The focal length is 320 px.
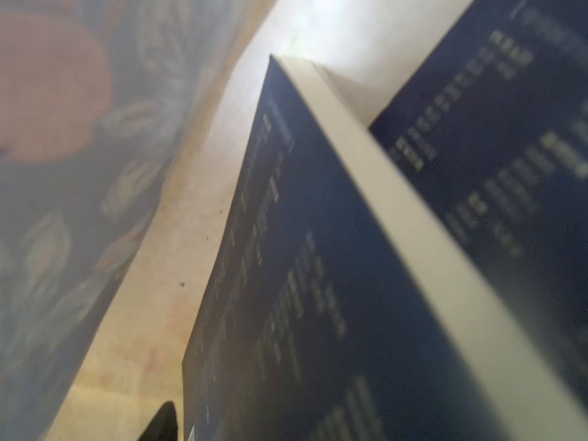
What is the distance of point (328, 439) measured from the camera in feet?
0.254

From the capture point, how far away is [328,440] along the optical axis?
7.8cm

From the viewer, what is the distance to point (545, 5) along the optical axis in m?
0.082

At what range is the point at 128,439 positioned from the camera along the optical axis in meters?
0.149

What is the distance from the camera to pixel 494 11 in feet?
0.298

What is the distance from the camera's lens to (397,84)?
0.111 m

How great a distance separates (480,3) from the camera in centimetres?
9.4

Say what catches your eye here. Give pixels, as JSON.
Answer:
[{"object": "navy cover", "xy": [316, 299]}]

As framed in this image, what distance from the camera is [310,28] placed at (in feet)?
0.336
